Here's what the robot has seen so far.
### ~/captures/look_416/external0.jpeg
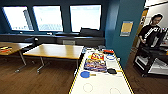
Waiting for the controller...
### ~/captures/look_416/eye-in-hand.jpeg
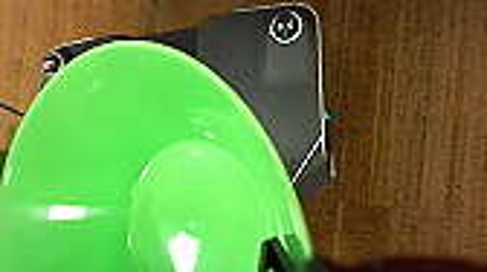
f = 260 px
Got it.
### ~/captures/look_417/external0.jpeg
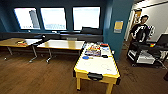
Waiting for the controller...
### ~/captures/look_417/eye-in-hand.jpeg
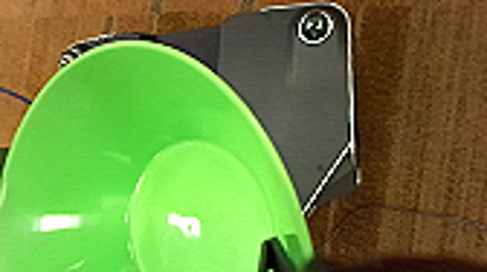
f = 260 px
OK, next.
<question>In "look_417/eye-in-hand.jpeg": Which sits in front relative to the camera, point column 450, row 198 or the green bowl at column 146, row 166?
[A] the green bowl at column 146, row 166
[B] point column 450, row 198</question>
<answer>A</answer>
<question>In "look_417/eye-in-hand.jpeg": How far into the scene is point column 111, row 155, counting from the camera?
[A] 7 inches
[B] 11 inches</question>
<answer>A</answer>
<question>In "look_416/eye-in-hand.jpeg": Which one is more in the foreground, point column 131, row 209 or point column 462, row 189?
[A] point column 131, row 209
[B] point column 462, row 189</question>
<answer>A</answer>
